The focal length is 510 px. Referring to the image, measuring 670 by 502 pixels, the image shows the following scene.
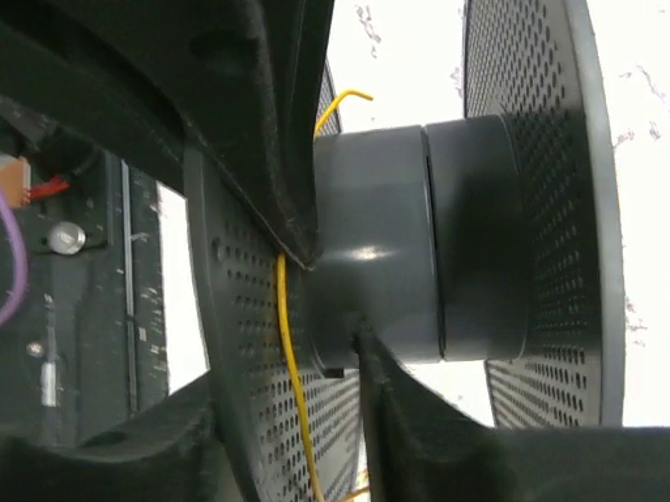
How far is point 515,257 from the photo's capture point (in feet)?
0.45

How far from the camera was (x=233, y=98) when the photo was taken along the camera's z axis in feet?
0.24

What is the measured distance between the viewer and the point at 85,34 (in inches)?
2.54

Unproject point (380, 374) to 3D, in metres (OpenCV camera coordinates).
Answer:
(0.009, 0.025, 0.104)

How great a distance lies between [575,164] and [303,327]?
83mm

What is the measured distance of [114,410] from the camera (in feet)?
1.39

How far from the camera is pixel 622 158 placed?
499 millimetres

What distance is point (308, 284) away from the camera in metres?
0.14

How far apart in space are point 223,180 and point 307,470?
0.08 m

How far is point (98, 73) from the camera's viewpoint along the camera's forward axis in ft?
0.22

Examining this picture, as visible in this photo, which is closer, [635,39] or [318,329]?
[318,329]

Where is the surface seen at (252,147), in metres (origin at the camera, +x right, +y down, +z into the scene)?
(-0.014, -0.017, 0.087)

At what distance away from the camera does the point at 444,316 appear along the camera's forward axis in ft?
0.48

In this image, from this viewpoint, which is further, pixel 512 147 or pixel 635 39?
pixel 635 39

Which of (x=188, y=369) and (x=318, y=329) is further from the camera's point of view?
(x=188, y=369)

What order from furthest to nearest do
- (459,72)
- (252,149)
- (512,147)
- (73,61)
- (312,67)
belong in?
(459,72)
(512,147)
(312,67)
(252,149)
(73,61)

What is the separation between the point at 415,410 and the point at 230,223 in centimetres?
5.0

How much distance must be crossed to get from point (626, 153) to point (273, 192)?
50.4 centimetres

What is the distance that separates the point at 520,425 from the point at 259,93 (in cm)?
13.2

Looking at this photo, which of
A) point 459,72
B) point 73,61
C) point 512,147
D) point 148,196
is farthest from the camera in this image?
point 459,72

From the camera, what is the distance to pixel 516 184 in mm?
136

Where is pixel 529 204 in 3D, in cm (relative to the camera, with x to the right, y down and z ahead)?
(4.8, -1.2, 12.7)

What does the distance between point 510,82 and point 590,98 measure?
5.7cm
